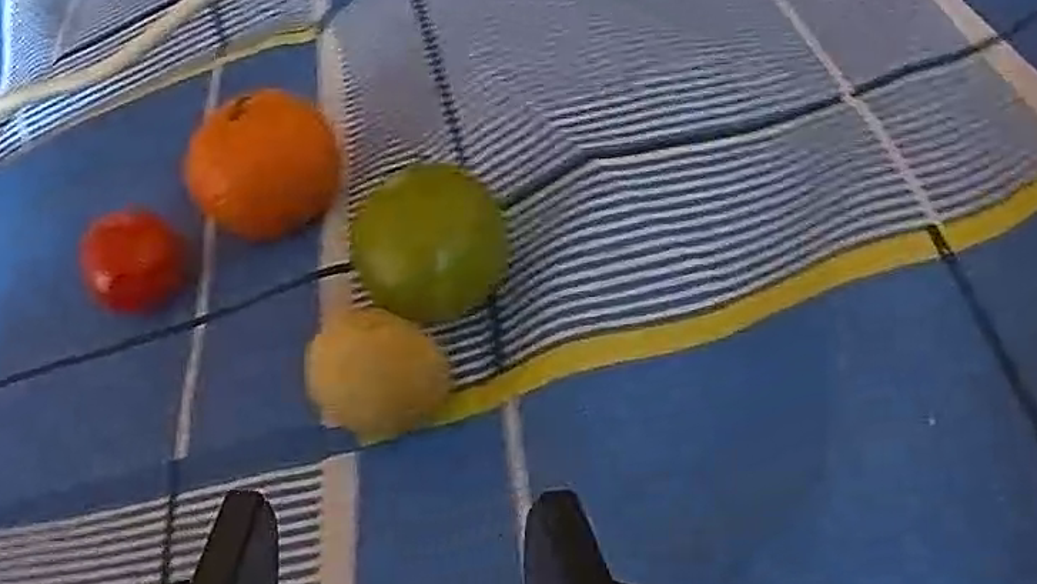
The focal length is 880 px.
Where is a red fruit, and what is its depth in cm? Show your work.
Position in the image: (136, 259)
Edge pixels: (117, 211), (149, 309)
Span in the image = sqrt((149 - 117)^2 + (309 - 211)^2) = 103 px
Real span: about 2.8 cm
Distance = focal length * real span / span in the image = 880 * 2.8 / 103 = 23.9 cm
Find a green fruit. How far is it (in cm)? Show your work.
Position in the image: (430, 233)
Edge pixels: (389, 178), (468, 311)
Span in the image = sqrt((468 - 389)^2 + (311 - 178)^2) = 155 px
Real span: about 3.2 cm
Distance = focal length * real span / span in the image = 880 * 3.2 / 155 = 18.2 cm
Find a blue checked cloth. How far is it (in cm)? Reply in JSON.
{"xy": [1007, 104], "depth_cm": 15.6}
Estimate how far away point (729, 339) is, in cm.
15.7
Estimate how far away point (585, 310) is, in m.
0.17
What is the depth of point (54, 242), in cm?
26.8
